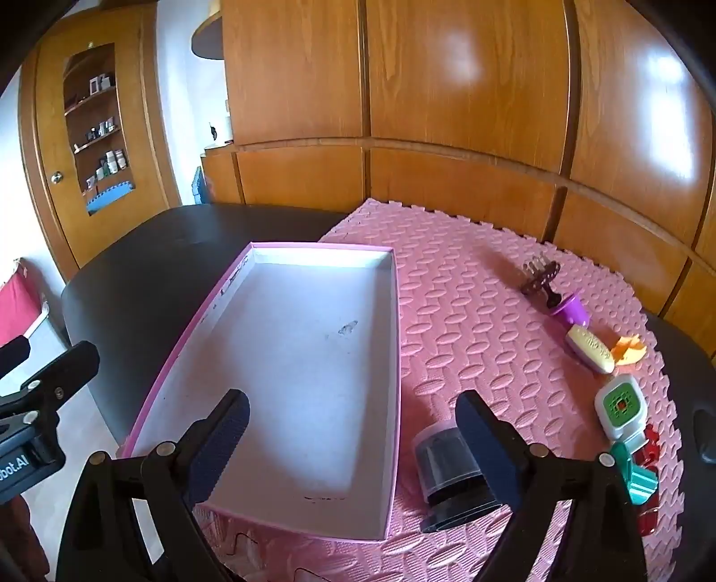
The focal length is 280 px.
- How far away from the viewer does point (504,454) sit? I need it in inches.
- Roughly 2.6 inches
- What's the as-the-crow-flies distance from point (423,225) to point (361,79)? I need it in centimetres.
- Roughly 31.2 centimetres
